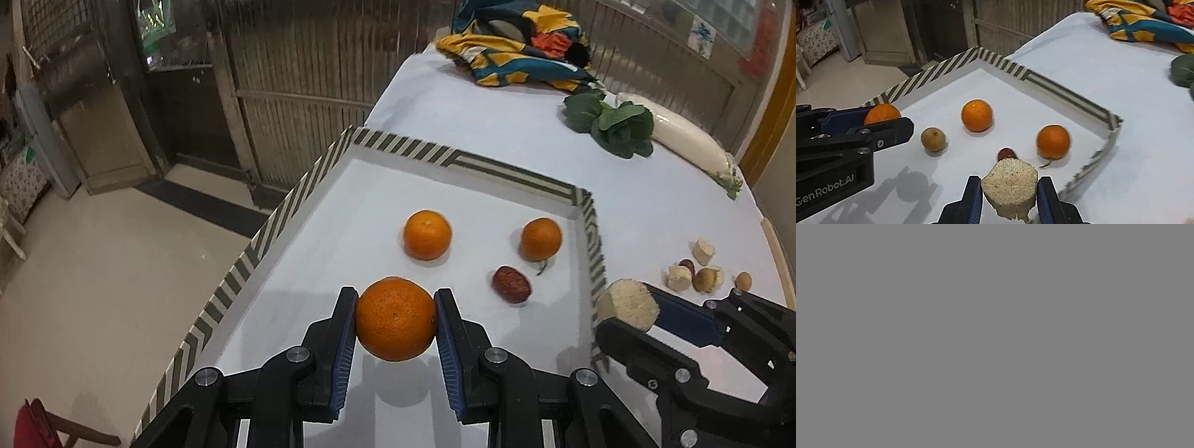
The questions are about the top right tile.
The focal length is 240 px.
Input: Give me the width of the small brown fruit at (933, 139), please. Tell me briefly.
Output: About 25 millimeters, judging by the image.
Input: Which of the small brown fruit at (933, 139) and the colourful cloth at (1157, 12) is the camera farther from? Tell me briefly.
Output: Looks like the colourful cloth.
